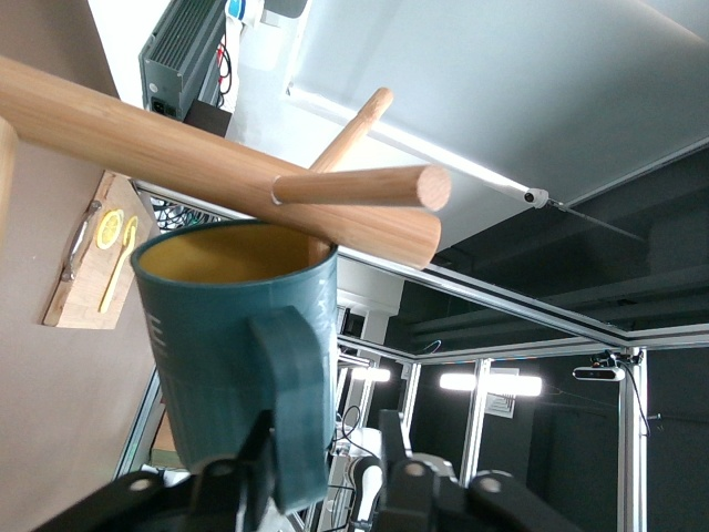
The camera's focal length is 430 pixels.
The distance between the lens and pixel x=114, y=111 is 14.0 cm.
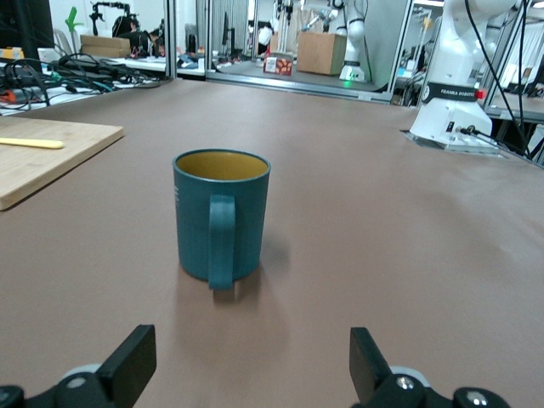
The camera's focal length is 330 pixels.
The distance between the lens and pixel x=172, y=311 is 24.9 cm.
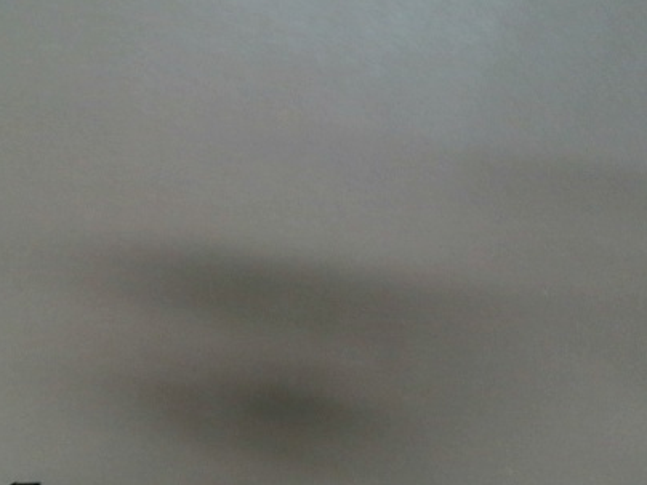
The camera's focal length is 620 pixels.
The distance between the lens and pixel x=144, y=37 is 34.1 cm.
